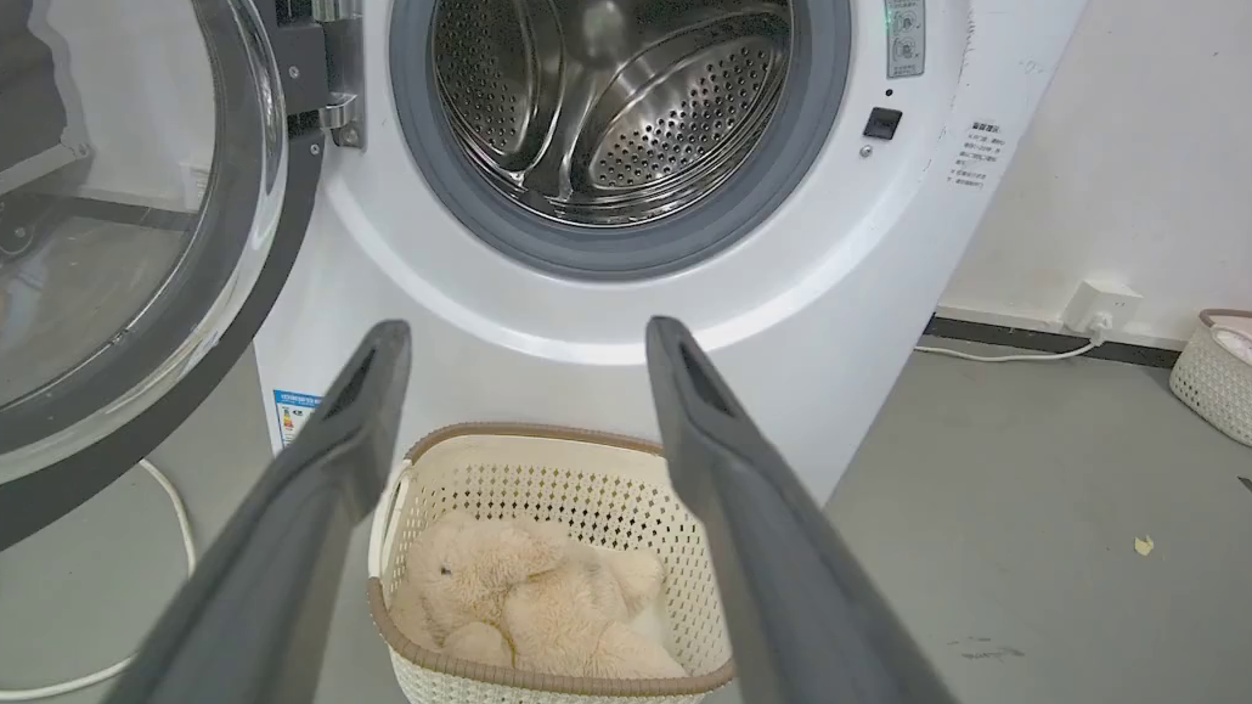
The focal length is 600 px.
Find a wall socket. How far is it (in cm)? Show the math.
Pixel: (1101, 297)
Opposite edges: (1066, 307), (1137, 307)
Span in the image = 1137 - 1066 = 71 px
Real span: about 12.3 cm
Depth = focal length * real span / span in the image = 600 * 12.3 / 71 = 103.9 cm
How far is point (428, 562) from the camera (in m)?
0.510
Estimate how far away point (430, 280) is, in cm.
55.1
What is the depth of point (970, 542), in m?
0.736
